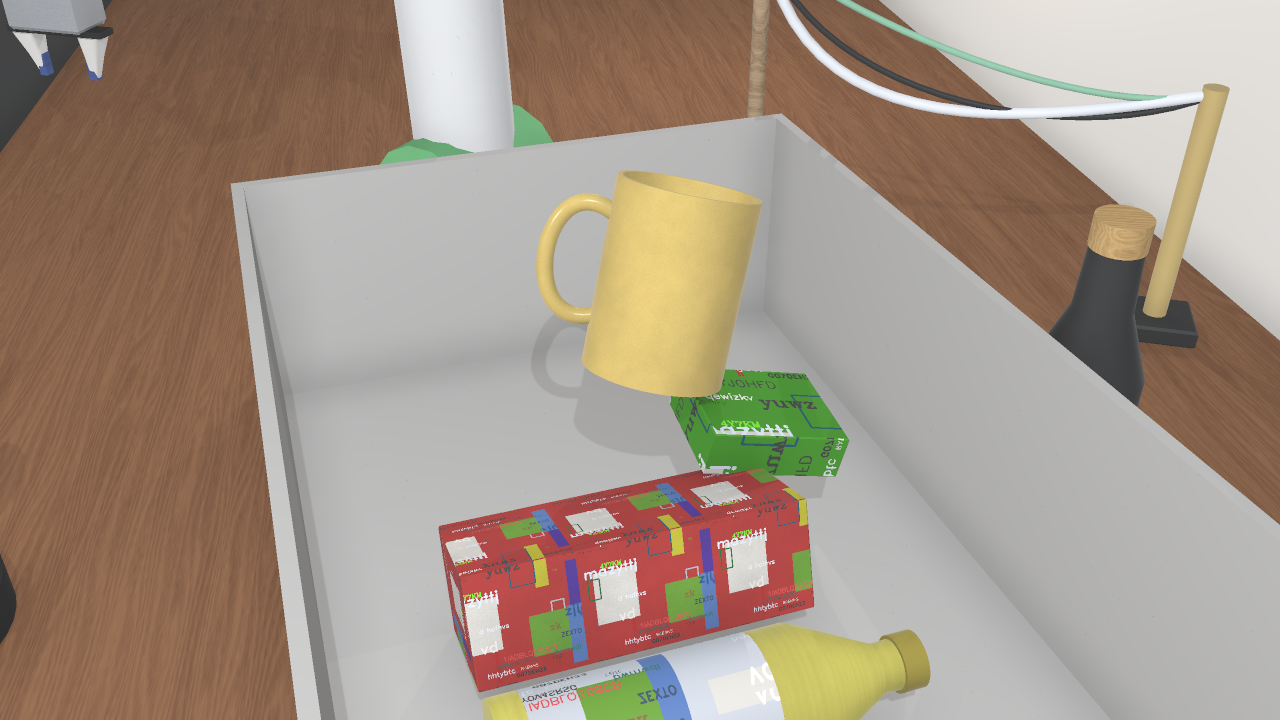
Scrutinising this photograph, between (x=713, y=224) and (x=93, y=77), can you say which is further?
(x=93, y=77)

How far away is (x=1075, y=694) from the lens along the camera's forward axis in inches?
24.91

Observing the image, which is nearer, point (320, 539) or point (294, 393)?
point (320, 539)

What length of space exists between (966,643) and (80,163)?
1.021m

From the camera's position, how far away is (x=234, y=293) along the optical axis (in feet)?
3.284

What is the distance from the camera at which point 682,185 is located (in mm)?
708

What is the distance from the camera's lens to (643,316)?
2.127 ft

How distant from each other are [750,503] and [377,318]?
352mm

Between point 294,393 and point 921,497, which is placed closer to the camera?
point 921,497

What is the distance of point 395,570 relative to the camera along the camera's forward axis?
712mm

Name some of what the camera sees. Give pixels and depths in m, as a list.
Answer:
- bottle (733, 680): 0.553 m
- box (624, 571): 0.612 m

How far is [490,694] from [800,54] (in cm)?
110.8

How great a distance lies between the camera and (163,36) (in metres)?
1.587

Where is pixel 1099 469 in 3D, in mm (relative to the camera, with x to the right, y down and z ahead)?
(230, 55, 591)

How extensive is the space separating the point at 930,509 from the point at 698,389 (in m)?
0.198

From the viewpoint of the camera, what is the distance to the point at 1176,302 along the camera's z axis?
3.160ft

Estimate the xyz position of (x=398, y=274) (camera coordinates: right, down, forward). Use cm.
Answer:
(-17.4, -6.1, 84.7)

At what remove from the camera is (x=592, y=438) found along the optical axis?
0.825 m
